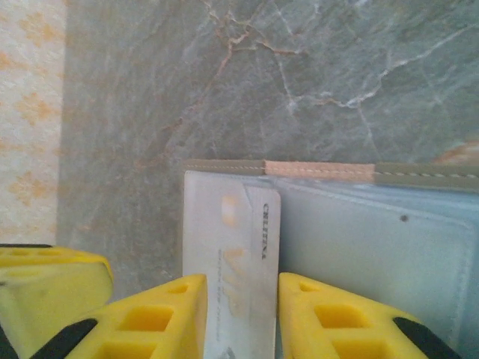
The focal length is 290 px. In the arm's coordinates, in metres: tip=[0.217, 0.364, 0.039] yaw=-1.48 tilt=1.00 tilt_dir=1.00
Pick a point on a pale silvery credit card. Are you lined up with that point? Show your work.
Pale silvery credit card: at (232, 211)
Going straight down, the gripper lands at: (267, 281)
Offset right in the picture ≈ -0.017 m
Offset up in the picture ≈ 0.024 m
Picture right, in the arm's axes = (cos(yaw), sin(yaw)) = (cos(-1.48), sin(-1.48)) = (0.091, -0.996)
Picture up, in the arm's axes = (-sin(yaw), cos(yaw)) = (0.996, 0.091)
Move = offset right × picture right + offset up × picture up = -0.017 × (0.091, -0.996) + 0.024 × (0.996, 0.091) = (0.022, 0.019) m
Target = tip + move = (0.217, 0.364) + (0.022, 0.019) = (0.239, 0.383) m
Length of the move = √(0.022² + 0.019²) = 0.029 m
Lined up (within 0.02 m)? 0.029 ≥ 0.02, so no
